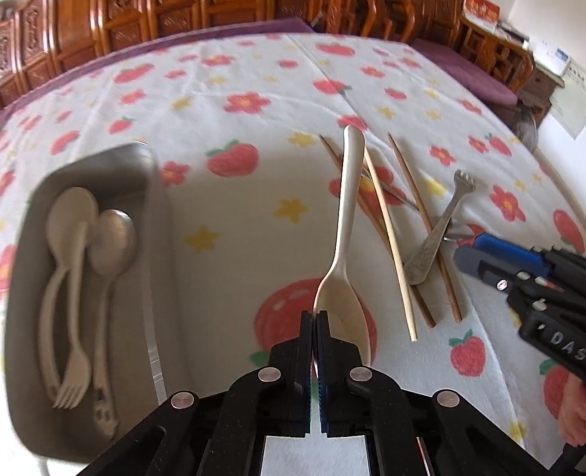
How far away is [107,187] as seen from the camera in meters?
0.199

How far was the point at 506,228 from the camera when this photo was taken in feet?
0.761

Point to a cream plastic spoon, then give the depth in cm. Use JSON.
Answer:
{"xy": [345, 232], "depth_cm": 14.2}

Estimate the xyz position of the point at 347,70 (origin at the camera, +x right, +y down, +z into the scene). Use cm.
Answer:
(8.4, -27.7, 39.2)

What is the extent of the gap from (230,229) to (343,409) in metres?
0.163

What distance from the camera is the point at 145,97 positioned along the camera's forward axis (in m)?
0.320

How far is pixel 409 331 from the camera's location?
0.168m

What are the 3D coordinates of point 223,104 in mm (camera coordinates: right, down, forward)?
(-86, -161, 305)

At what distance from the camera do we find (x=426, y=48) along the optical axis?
0.872 m

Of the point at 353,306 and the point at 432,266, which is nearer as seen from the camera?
the point at 353,306

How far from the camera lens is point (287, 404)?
0.226 feet

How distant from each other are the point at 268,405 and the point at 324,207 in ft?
0.572

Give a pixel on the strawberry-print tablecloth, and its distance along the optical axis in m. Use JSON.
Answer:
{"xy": [242, 232], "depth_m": 0.207}

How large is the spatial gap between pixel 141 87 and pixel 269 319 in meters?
0.397

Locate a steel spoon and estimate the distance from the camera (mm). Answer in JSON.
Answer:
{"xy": [112, 236], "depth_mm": 172}

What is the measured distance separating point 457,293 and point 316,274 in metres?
0.114

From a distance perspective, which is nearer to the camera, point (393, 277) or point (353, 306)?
point (353, 306)

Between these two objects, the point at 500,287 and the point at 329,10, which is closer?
the point at 500,287

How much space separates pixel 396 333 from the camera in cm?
17.0

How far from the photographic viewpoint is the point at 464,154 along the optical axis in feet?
0.961

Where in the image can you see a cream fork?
(72,377)
